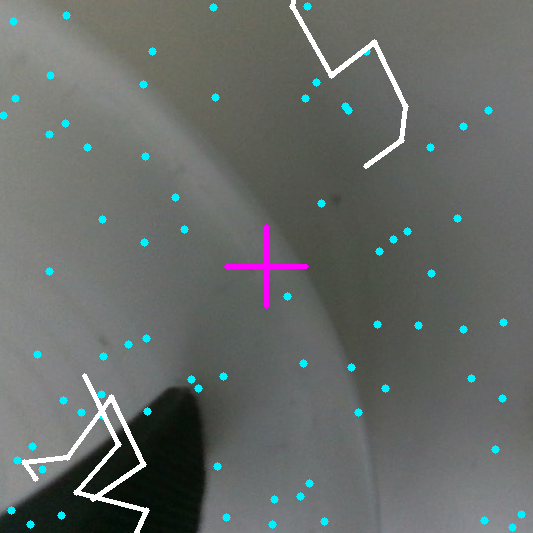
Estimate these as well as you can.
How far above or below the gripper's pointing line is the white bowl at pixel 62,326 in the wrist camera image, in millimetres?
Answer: Estimate: 19 mm up.
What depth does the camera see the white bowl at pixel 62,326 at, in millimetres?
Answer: About 122 mm from the camera.
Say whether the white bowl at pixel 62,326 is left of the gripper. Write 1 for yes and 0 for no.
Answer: 1
